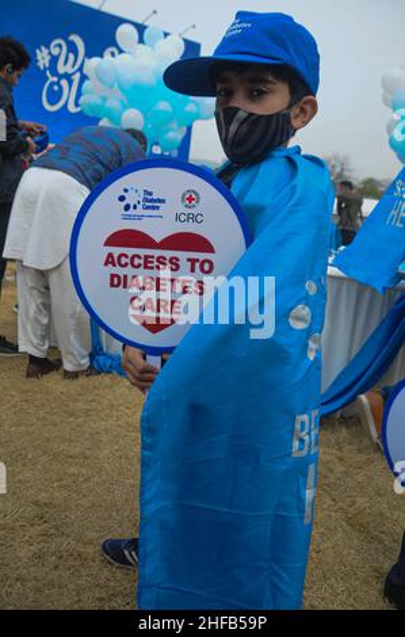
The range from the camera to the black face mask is 1.46 m.
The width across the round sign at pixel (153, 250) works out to 0.28 m.
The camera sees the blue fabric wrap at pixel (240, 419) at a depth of 1.33 m.
